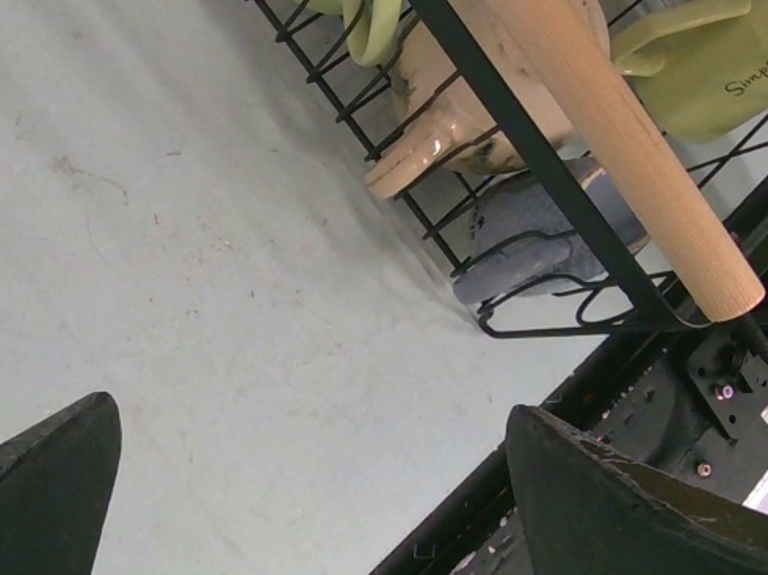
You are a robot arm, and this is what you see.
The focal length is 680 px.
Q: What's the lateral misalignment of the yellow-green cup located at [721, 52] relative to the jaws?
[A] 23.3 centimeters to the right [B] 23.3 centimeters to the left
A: [A] 23.3 centimeters to the right
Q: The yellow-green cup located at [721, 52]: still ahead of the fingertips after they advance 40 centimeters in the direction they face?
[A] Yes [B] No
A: [B] No
